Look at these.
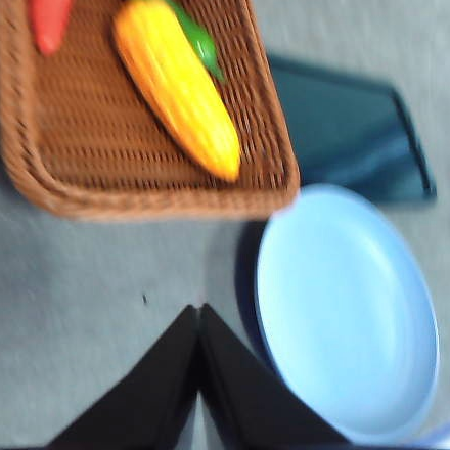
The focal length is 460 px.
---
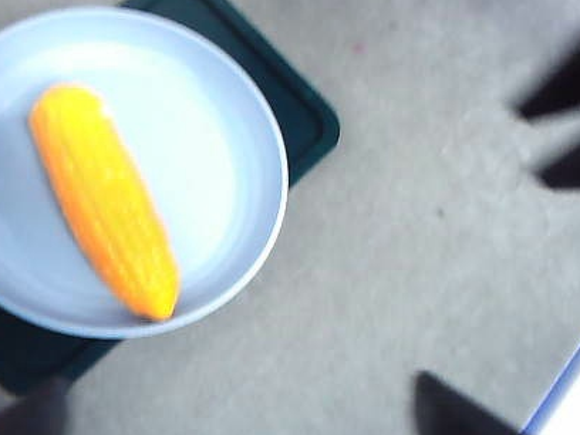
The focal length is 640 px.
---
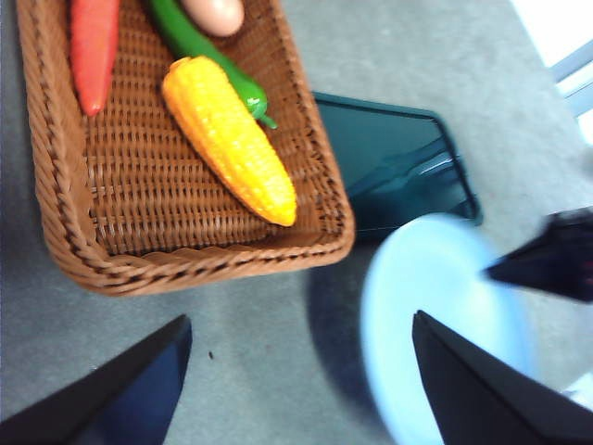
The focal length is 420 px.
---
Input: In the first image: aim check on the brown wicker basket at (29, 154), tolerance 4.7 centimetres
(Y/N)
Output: N.
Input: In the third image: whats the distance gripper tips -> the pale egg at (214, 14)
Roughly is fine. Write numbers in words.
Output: Thirty-two centimetres.
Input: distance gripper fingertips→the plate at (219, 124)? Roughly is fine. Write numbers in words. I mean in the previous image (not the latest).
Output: Thirty-one centimetres.
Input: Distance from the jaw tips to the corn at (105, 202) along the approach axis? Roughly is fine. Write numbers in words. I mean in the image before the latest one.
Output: Twenty-three centimetres.
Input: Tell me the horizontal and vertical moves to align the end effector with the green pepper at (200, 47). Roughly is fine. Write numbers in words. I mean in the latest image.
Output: Eight centimetres to the left; eight centimetres up.
